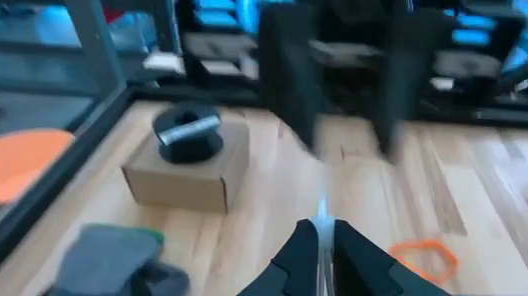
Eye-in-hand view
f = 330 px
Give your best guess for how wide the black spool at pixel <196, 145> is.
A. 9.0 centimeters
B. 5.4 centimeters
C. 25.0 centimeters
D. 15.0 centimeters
B
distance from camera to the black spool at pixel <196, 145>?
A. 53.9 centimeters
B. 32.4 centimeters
B
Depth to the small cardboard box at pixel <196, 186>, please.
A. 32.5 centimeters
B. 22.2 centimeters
A
